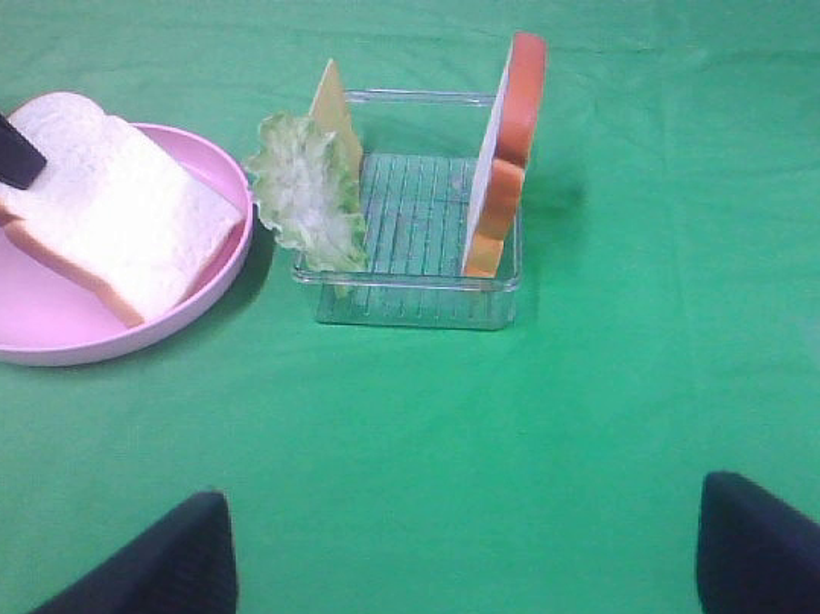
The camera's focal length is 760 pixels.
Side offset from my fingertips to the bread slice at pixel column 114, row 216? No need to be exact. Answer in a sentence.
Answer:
Lining my fingers up with the bread slice at pixel column 114, row 216 takes a sideways move of 20 centimetres to the left.
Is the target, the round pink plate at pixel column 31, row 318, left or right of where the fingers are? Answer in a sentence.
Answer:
For alignment with the round pink plate at pixel column 31, row 318, the direction of travel is left.
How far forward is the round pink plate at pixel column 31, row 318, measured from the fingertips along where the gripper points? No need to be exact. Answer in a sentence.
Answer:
The gripper's remaining advance to be level with the round pink plate at pixel column 31, row 318 is 34 centimetres.
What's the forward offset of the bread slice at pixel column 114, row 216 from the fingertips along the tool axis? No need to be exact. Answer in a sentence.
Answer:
Only counting the approach direction, the bread slice at pixel column 114, row 216 is forward of the fingertip plane by 36 centimetres.
